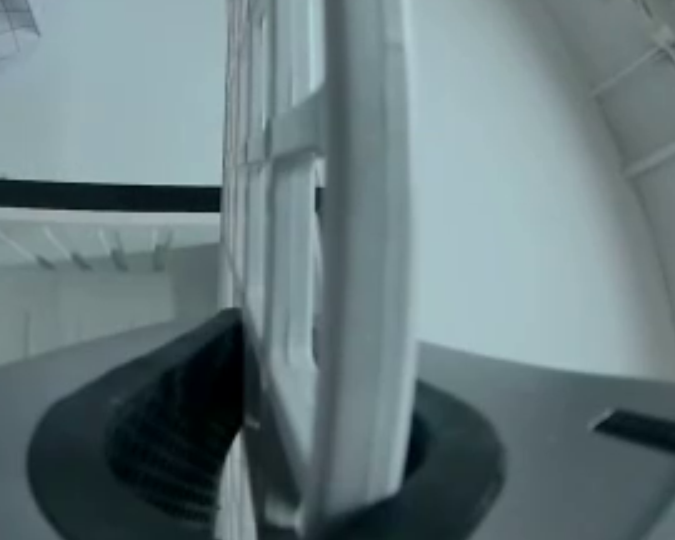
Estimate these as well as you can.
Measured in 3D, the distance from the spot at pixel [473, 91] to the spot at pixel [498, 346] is 86 centimeters.
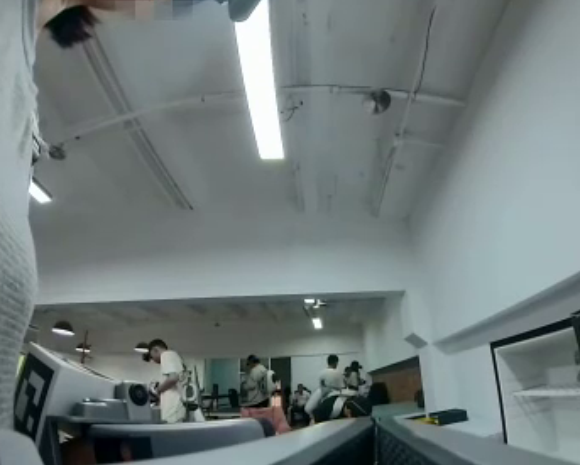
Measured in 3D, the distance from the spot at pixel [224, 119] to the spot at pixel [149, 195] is 160 centimeters.
